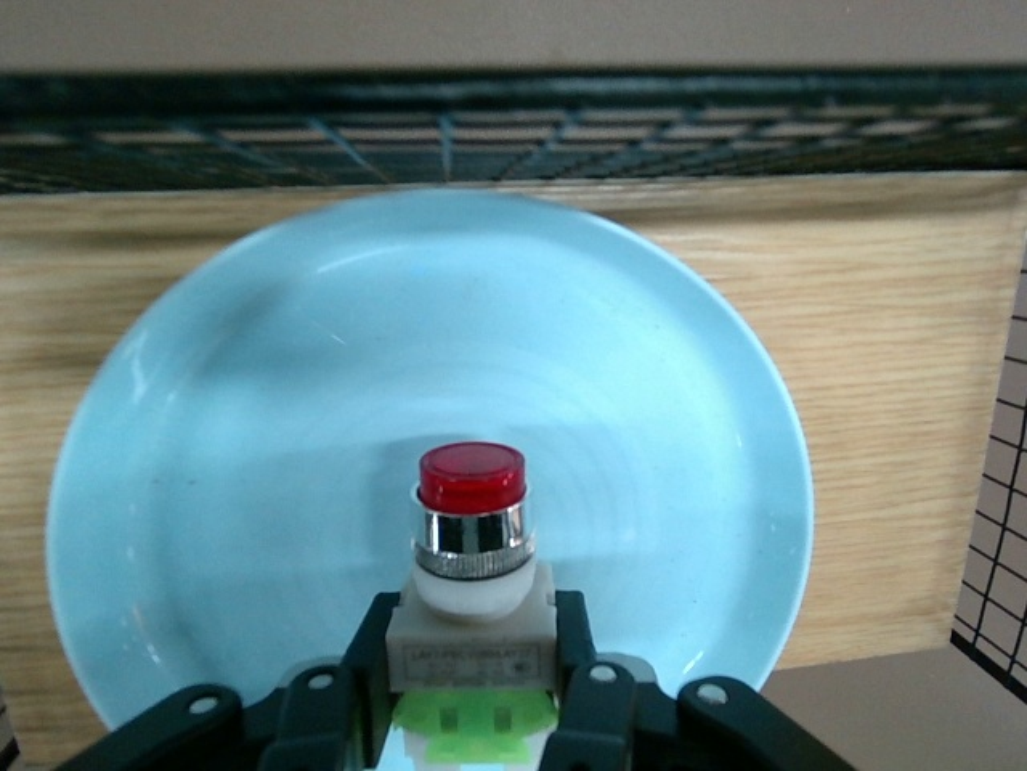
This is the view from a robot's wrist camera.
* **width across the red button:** 2.2 cm
